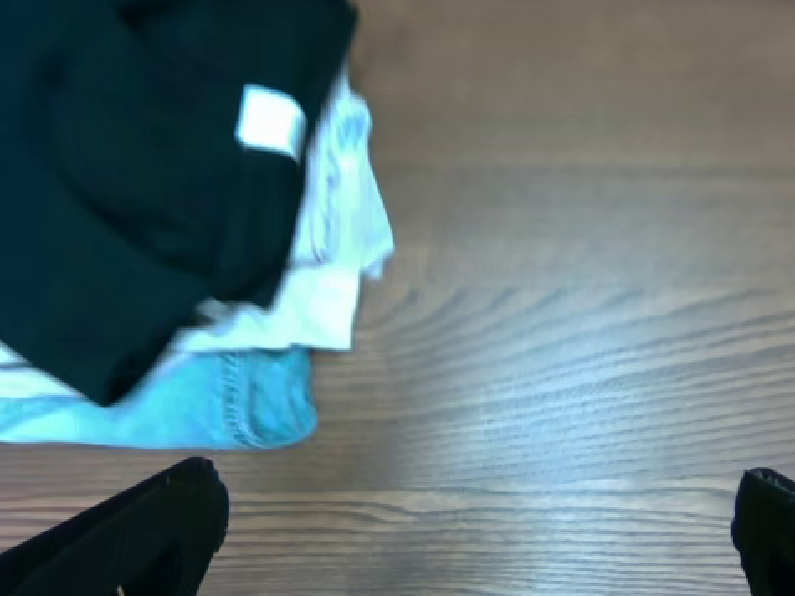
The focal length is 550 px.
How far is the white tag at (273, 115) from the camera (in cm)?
27.0
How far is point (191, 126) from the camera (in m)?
0.258
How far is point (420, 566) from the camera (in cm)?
30.3
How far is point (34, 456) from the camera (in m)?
0.306
